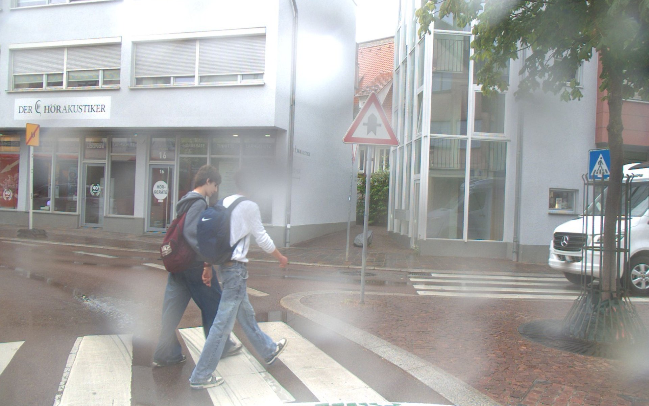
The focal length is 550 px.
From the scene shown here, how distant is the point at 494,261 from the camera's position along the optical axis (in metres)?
16.2

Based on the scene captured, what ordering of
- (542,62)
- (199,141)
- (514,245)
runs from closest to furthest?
(542,62) < (514,245) < (199,141)

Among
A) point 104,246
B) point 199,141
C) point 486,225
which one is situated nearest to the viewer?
point 104,246

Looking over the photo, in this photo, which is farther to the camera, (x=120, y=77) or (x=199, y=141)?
(x=199, y=141)

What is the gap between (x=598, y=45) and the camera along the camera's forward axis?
5190 millimetres

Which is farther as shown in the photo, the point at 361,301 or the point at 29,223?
the point at 29,223

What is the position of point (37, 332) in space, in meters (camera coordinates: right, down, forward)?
(-8.80, 3.81, 16.41)

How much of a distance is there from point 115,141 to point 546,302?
16448mm

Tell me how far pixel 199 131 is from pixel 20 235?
6086mm

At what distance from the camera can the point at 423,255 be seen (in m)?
16.0

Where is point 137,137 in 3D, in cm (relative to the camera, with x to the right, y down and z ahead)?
(-643, -198, 1827)

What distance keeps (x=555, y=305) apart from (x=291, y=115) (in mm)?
10519

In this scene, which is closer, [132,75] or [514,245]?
[514,245]

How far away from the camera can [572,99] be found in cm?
828

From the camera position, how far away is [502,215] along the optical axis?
17730 mm

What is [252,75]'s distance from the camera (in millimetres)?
16207

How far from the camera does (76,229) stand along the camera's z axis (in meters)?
19.1

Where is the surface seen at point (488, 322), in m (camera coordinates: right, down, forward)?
(2.02, 1.49, 6.92)

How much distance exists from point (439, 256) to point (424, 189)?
1.95m

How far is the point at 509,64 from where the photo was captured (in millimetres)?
8128

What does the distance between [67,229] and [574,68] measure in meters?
17.6

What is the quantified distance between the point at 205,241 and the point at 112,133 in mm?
15346

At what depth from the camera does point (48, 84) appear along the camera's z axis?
18.6m
